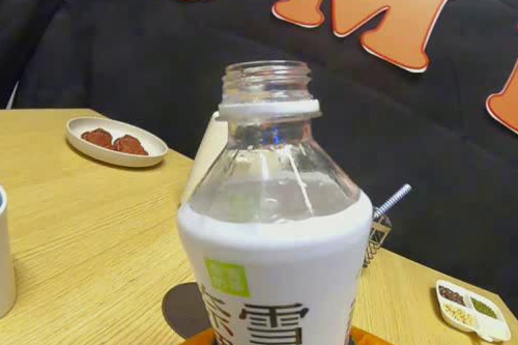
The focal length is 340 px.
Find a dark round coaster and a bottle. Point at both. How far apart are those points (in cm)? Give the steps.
Dark round coaster: at (182, 303), depth ≈ 29.0 cm
Bottle: at (275, 211), depth ≈ 8.0 cm
Difference across the image ≈ 14.8 cm
Depth difference = 29.0 - 8.0 = 21.0 cm
Distance = √(difference across the image² + depth difference²) = √(14.8² + 21.0²) = 25.7 cm
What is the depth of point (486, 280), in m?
0.64
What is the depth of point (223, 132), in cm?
39.8
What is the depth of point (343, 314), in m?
0.10
